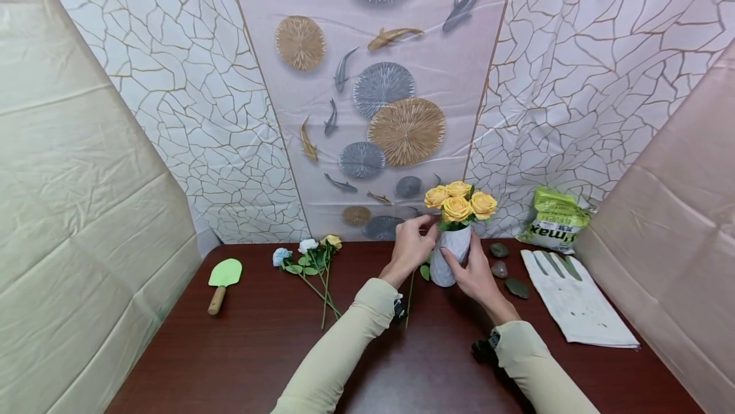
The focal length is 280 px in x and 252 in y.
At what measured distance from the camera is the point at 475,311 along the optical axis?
1.977 feet

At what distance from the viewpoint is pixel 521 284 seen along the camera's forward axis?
0.648m

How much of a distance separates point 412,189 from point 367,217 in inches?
6.14

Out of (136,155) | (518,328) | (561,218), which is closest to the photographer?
(518,328)

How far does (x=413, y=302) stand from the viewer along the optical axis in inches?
24.57

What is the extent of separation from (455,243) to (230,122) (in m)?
0.530

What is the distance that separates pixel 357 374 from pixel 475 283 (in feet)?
0.967

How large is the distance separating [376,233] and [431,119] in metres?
0.379

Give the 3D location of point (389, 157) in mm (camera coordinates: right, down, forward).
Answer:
(60, -113, 579)

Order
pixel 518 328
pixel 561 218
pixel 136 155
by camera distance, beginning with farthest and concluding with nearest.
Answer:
pixel 561 218, pixel 136 155, pixel 518 328

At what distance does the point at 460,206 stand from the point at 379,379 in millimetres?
381

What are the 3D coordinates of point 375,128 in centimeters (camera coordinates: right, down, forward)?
(2.7, -16.7, 53.5)

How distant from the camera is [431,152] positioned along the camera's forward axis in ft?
1.890

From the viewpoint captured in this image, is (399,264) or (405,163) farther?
(405,163)

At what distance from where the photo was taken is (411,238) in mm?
525

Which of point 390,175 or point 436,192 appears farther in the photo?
point 390,175

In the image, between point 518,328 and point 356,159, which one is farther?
point 356,159

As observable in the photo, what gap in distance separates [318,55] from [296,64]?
4.1 cm

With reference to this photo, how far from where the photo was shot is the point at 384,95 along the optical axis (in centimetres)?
48.9

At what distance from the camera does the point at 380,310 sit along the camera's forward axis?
0.457 meters

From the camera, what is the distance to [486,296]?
0.514m

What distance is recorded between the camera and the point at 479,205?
1.649 ft

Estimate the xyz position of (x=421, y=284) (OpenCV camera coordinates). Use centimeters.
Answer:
(14.4, 20.7, 66.1)
